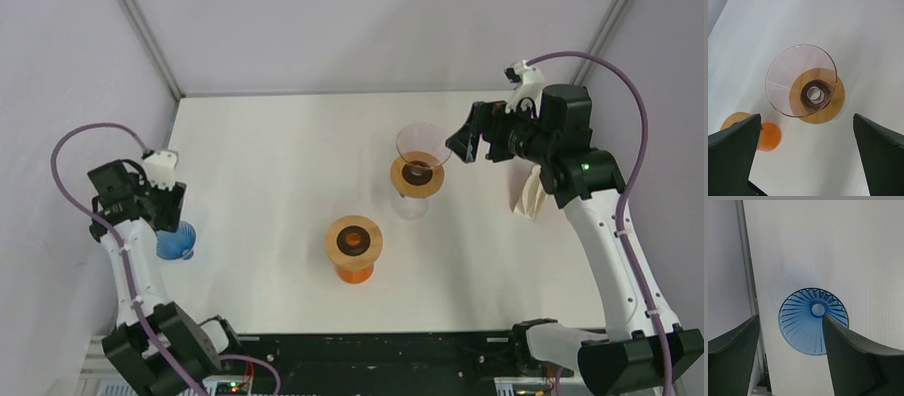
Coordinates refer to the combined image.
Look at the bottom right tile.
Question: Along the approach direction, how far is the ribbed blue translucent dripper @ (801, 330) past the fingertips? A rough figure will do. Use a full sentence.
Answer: The remaining forward travel before the fingers are even with the ribbed blue translucent dripper @ (801, 330) is 3 centimetres.

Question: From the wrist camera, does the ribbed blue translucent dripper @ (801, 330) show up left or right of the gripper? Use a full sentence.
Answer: Aligning the TCP with the ribbed blue translucent dripper @ (801, 330) requires a shift to the right.

